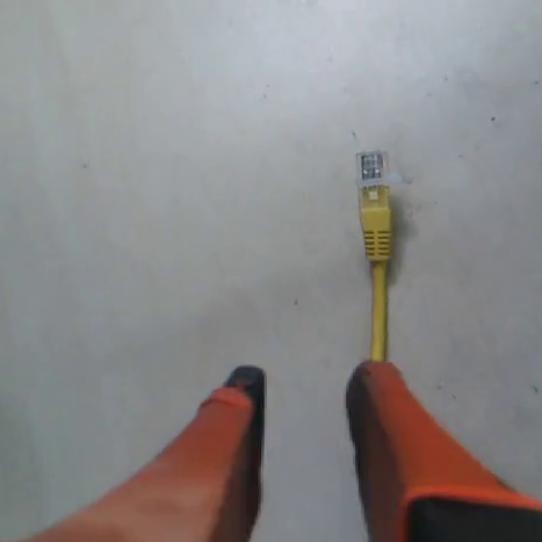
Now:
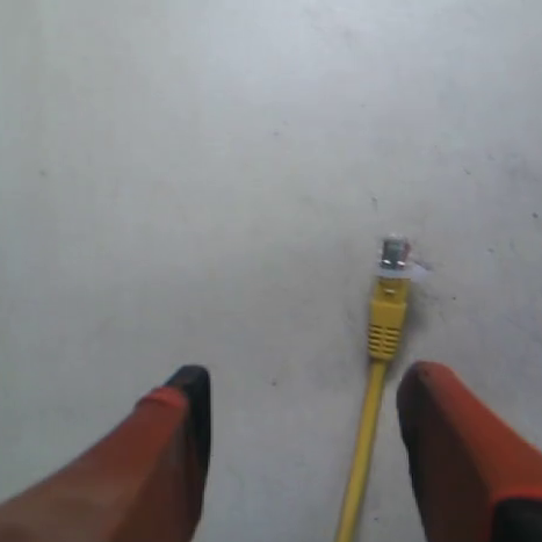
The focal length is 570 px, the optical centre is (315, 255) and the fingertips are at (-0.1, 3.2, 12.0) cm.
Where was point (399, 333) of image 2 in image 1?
[389, 235]
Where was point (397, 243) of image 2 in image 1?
[371, 155]
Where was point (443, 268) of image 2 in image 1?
[422, 179]
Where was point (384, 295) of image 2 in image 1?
[370, 202]
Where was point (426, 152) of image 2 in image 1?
[390, 84]
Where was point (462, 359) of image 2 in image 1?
[451, 252]
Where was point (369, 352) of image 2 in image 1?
[368, 256]
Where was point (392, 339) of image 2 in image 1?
[384, 241]
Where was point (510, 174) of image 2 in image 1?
[465, 89]
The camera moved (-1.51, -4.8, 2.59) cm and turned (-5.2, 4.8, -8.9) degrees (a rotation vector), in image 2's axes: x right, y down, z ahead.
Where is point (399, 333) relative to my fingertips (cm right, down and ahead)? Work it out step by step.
Same point in image 1: (389, 235)
Lens distortion: small
With the camera's turn undone = (389, 235) rotated by (5.2, -4.8, 8.9) degrees = (348, 191)
Disparity in y = 191 - 333 = -142 px
Pixels from centre = 191 - 255 = -64 px
Depth = (focal length × move down - pixels from centre × move ahead) / disparity = (570 × (-4.8) - (-64) × 2.59) / (-142) = (-2736 - (-165.76)) / (-142) = -2570.24 / (-142) = 18.1 cm
Right of the camera = (x - centre x) × depth / focal length = (399 - 315) × 18.1 / 570 = 2.7 cm
Down from the camera = (y - centre y) × depth / focal length = (333 - 255) × 18.1 / 570 = 2.5 cm
Offset = (right, down, depth) - fingertips = (2.7, 2.5, 18.1) - (-0.1, 3.2, 12.0) = (2.8, -0.7, 6.1) cm
If I closed now, would that point be between the fingertips? no
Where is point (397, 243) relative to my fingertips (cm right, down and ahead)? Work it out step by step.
Same point in image 1: (371, 155)
Lens distortion: small
With the camera's turn undone = (371, 155) rotated by (5.2, -4.8, 8.9) degrees = (343, 108)
Disparity in y = 108 - 243 = -135 px
Pixels from centre = 108 - 255 = -147 px
Depth = (focal length × move down - pixels from centre × move ahead) / disparity = (570 × (-4.8) - (-147) × 2.59) / (-135) = (-2736 - (-380.73)) / (-135) = -2355.27 / (-135) = 17.4 cm
Right of the camera = (x - centre x) × depth / focal length = (397 - 315) × 17.4 / 570 = 2.5 cm
Down from the camera = (y - centre y) × depth / focal length = (243 - 255) × 17.4 / 570 = -0.4 cm
Offset = (right, down, depth) - fingertips = (2.5, -0.4, 17.4) - (-0.1, 3.2, 12.0) = (2.6, -3.6, 5.4) cm
If I closed now, would that point be between the fingertips? no
